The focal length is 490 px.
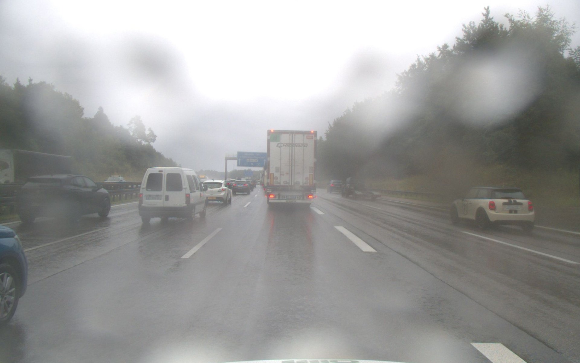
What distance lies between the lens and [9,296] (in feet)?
16.4

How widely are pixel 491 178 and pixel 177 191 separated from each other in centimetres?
3044

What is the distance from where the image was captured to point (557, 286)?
724 centimetres

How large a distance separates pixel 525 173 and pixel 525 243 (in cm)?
2749

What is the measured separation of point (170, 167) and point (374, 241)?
777 cm

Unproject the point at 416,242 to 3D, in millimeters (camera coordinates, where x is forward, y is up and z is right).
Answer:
(12120, -1504, 3012)

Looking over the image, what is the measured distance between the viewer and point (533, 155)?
1458 inches

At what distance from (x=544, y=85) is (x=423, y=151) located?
3069 centimetres

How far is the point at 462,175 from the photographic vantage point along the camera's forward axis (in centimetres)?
4578

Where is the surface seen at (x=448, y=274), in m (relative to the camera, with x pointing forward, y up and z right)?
(8.05, -1.51, 2.53)

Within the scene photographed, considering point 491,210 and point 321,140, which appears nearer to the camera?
point 491,210

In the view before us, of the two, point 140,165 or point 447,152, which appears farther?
point 447,152

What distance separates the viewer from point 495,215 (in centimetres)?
1529

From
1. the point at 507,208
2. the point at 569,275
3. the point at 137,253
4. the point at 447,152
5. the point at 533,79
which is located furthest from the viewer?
the point at 447,152

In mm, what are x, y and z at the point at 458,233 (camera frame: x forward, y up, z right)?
(14695, -1580, 4918)

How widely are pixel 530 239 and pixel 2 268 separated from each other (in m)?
12.6

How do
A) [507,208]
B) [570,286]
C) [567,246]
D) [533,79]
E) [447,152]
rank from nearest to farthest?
[570,286] < [567,246] < [507,208] < [533,79] < [447,152]

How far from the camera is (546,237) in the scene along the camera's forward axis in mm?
14577

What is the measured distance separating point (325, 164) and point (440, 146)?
45.0 metres

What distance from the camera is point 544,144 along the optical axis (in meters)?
36.3

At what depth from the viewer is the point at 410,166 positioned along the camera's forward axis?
7969 centimetres

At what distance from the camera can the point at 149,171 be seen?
16.3 m

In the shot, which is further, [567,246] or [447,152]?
[447,152]
